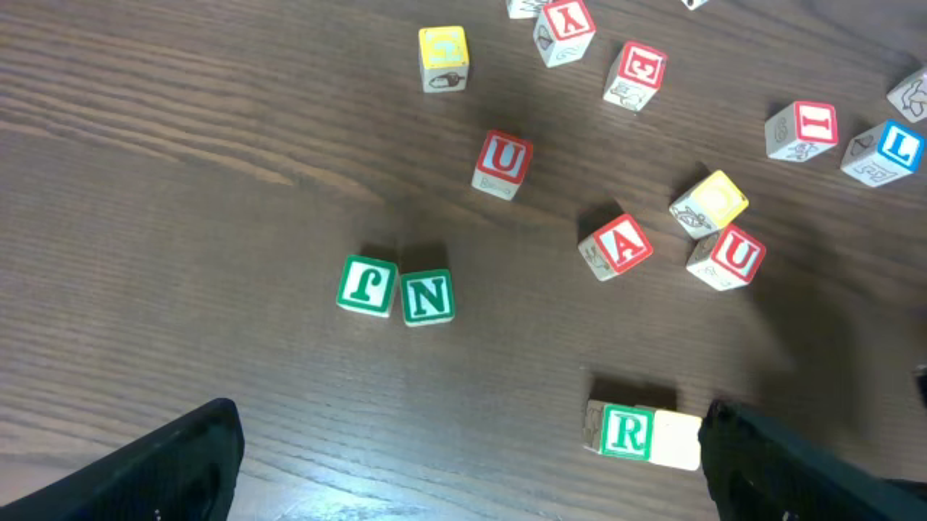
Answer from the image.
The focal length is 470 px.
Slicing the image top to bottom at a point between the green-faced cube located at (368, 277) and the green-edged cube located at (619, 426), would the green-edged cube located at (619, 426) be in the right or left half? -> right
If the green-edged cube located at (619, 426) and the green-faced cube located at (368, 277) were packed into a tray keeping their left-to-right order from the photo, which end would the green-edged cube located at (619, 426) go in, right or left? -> right
